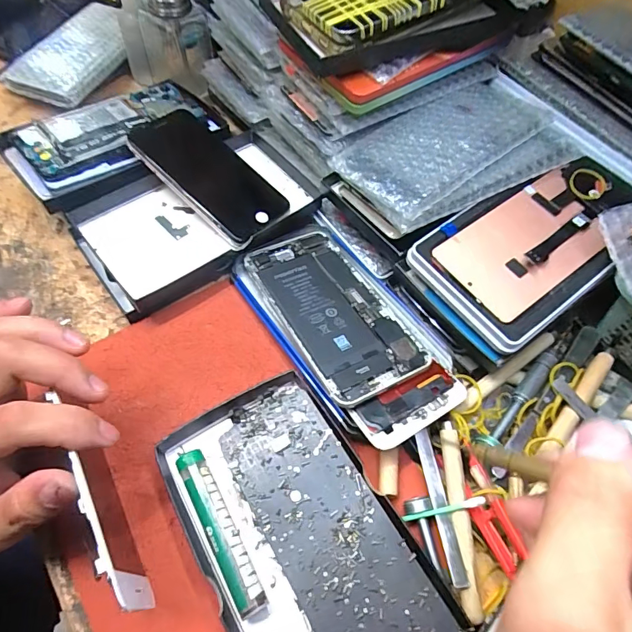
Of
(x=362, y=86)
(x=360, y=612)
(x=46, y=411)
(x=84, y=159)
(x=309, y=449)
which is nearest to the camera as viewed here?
(x=46, y=411)

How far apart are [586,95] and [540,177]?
82 millimetres

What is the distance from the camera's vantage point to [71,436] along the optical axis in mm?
205

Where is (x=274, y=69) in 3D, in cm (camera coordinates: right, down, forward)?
(-3.5, -20.4, 36.4)

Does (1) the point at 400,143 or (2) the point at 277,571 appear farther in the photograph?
(1) the point at 400,143

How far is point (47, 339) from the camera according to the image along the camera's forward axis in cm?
22.5

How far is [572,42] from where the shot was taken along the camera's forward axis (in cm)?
33.6

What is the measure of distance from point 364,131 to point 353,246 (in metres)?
0.09

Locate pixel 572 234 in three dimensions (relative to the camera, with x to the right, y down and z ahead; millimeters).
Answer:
(187, -59, 319)

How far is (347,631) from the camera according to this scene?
228 millimetres

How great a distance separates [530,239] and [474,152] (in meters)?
0.08

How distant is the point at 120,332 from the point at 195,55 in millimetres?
282

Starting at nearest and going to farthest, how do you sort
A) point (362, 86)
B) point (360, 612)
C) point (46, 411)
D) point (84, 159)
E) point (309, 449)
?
point (46, 411)
point (360, 612)
point (309, 449)
point (362, 86)
point (84, 159)

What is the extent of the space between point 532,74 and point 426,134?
0.372 feet

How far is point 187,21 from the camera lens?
1.341 feet

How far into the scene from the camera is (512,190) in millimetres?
331

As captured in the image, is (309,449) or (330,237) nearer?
(309,449)

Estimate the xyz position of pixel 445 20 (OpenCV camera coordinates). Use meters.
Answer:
(0.091, -0.208, 0.309)

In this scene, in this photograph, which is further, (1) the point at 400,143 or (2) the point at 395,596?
(1) the point at 400,143

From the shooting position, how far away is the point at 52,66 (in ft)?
1.41

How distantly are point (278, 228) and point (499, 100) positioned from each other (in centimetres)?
20.9

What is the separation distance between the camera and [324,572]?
0.24m

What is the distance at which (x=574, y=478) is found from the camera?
129 mm
